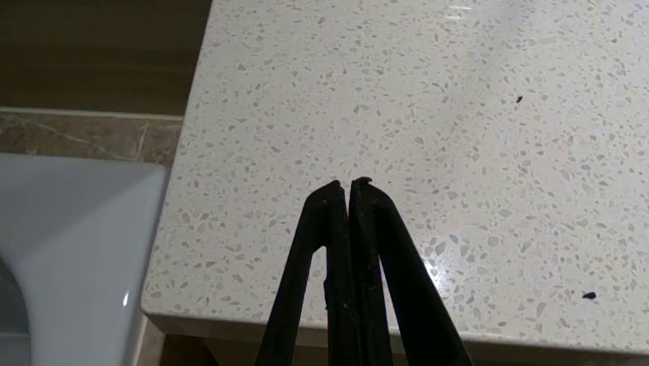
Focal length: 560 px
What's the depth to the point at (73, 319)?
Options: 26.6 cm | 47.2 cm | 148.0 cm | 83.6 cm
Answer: 47.2 cm
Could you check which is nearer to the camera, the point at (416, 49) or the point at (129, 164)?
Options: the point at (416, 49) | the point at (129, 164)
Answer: the point at (416, 49)
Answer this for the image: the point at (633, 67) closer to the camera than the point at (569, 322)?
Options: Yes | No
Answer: No
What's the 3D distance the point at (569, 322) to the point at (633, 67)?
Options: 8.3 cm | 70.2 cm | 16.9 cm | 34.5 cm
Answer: 16.9 cm
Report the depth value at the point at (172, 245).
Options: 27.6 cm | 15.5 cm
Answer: 27.6 cm
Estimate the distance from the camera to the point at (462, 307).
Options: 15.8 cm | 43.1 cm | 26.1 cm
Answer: 26.1 cm
